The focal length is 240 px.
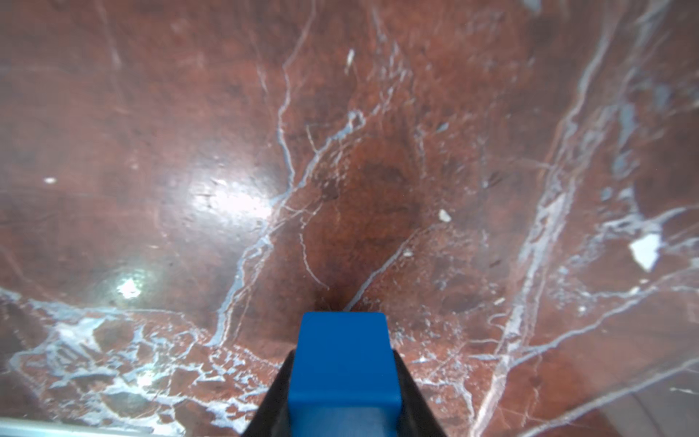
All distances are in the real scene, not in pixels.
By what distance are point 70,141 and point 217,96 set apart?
0.152 feet

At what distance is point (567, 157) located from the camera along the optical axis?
0.07 metres

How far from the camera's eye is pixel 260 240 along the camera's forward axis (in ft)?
0.28

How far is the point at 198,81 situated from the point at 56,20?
0.03 m

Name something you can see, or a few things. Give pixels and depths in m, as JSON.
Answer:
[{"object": "dark blue block", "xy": [344, 355], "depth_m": 0.076}]

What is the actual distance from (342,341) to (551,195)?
8.1 centimetres

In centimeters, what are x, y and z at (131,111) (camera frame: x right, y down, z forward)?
(-6.0, -2.8, 6.9)

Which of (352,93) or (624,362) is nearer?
(352,93)

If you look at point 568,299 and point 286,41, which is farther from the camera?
point 568,299

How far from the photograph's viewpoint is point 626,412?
130 millimetres

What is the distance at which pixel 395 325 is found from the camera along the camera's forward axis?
0.10m

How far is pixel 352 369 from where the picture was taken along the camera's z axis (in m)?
0.07

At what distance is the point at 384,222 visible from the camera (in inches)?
3.29

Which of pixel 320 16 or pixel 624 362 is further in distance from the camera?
pixel 624 362

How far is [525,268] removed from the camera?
0.302 feet

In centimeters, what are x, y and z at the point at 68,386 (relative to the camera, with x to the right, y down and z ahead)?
(-12.9, 7.4, 11.5)

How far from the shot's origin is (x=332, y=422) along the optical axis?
68 millimetres

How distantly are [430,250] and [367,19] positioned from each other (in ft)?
0.22
